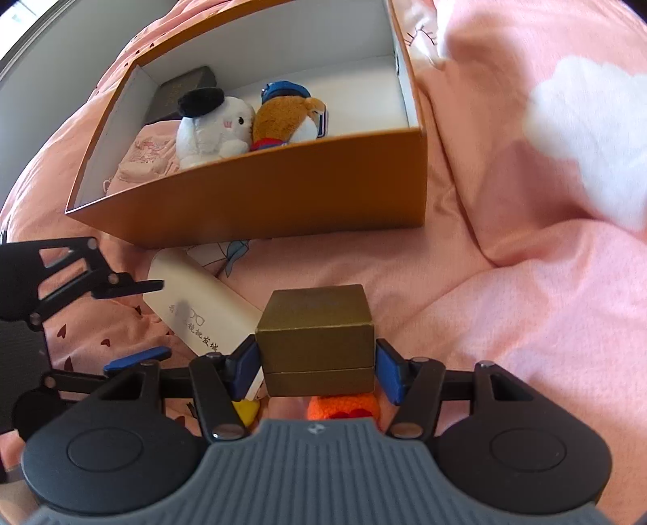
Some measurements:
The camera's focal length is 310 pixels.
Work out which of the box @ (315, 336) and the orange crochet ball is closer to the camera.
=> The box.
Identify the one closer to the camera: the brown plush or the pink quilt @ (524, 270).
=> The pink quilt.
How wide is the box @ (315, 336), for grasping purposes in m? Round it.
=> Roughly 0.05 m.
